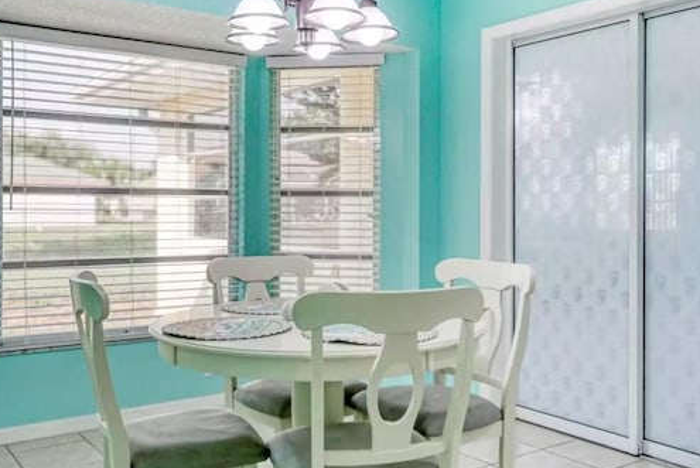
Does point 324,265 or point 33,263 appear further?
point 324,265

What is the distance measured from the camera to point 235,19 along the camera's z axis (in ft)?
7.59

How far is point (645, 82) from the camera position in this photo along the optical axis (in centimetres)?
329

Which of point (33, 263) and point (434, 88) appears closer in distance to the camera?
point (33, 263)

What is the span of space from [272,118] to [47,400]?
76.5 inches

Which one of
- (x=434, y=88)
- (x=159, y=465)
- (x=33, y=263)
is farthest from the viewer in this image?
(x=434, y=88)

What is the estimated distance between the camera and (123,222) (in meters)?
3.75

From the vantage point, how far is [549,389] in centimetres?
376

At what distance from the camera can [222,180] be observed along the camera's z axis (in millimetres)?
4064

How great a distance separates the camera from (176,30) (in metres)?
3.56

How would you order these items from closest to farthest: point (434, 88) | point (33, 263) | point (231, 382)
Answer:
point (231, 382) < point (33, 263) < point (434, 88)

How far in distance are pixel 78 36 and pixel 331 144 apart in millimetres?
1476

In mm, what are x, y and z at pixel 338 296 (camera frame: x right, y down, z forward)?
(-28, 150, 1709)

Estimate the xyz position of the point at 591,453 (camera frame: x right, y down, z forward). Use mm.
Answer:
(1129, 1023, 3368)

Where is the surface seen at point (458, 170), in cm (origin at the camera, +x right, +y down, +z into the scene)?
(62, -36, 405)

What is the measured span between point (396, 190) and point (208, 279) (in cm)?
141

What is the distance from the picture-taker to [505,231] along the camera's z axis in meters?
3.91

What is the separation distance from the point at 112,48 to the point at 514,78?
216cm

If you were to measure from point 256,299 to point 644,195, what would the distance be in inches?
72.8

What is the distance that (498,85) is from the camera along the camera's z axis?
3.90 m

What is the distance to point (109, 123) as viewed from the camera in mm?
3674

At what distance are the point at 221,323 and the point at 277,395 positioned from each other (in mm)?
392

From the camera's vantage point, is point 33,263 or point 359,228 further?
point 359,228
